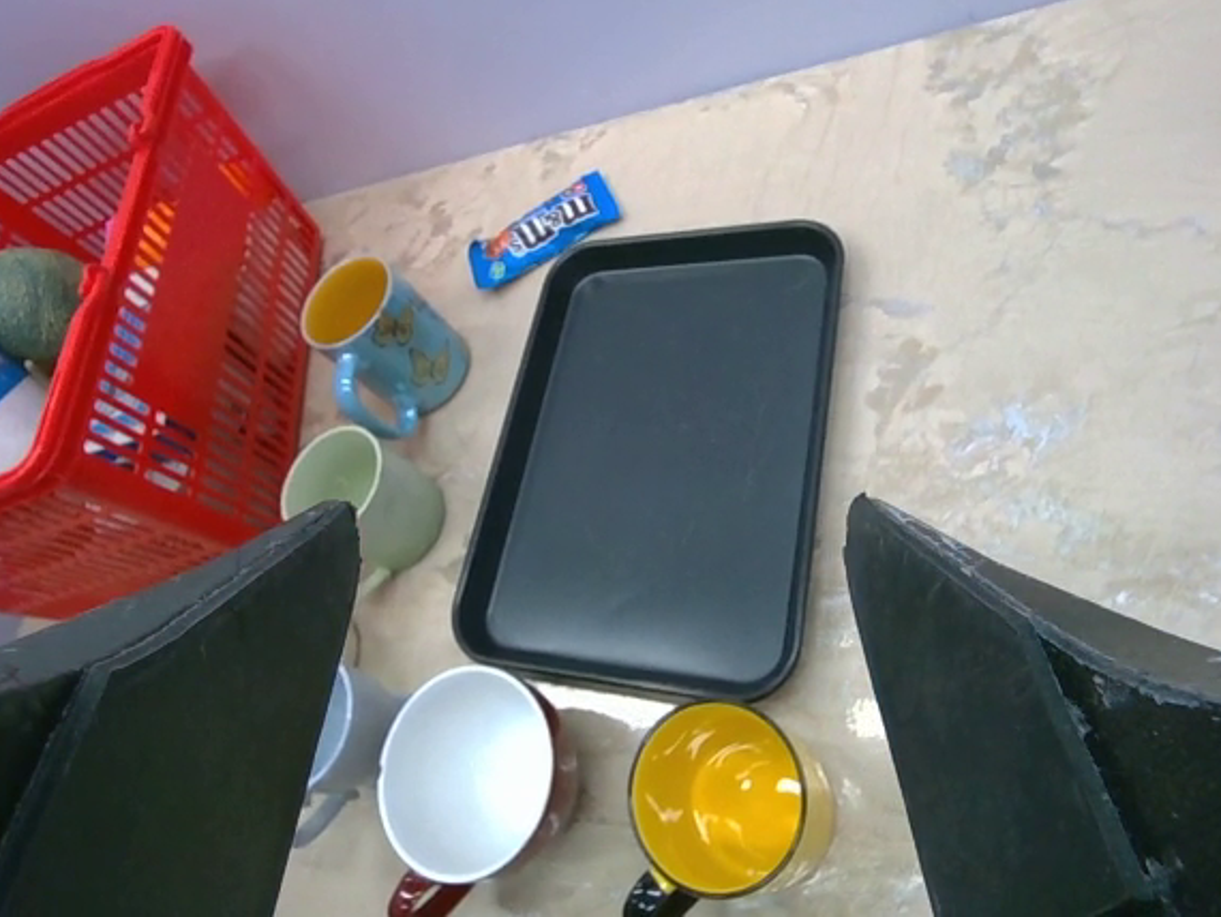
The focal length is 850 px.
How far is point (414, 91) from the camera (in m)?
0.789
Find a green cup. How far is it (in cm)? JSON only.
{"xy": [343, 465], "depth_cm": 63.6}
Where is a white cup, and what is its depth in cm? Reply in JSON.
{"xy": [363, 712], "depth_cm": 49.9}
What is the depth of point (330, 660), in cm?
13.5
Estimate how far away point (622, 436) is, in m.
0.618
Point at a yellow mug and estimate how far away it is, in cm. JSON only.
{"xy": [733, 808], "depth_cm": 44.5}
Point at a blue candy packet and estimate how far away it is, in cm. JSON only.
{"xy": [549, 230], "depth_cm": 72.5}
